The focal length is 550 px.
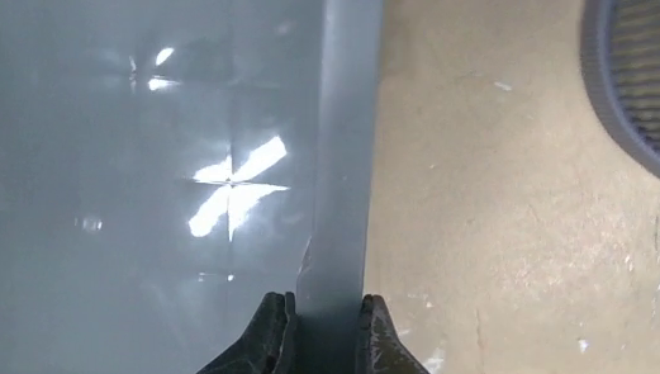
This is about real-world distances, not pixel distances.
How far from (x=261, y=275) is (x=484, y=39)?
0.518 ft

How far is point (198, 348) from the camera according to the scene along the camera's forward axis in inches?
9.72

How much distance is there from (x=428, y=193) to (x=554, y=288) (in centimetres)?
8.8

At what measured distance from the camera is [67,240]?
0.246m

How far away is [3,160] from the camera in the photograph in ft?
0.802

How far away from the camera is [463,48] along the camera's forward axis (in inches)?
10.73

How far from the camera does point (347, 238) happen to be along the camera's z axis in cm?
12.5

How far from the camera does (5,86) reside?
0.242 m

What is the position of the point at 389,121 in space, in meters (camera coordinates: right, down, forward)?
(0.031, -0.033, 0.280)

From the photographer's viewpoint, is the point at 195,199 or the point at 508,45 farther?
the point at 508,45

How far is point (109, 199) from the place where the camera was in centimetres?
24.4

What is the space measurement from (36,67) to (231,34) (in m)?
0.085

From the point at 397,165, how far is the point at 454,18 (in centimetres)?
7.8

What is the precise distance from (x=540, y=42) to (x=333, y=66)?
18.1 centimetres

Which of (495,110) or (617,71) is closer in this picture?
(617,71)

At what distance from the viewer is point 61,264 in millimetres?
247

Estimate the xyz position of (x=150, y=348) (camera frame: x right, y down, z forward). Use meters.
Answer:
(-0.081, 0.073, 0.249)

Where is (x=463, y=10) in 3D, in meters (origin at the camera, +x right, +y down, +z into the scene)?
(0.066, -0.086, 0.269)

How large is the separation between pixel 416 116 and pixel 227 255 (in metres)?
0.117

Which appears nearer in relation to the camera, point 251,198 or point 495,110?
point 251,198

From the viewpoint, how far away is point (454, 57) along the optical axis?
0.273 m
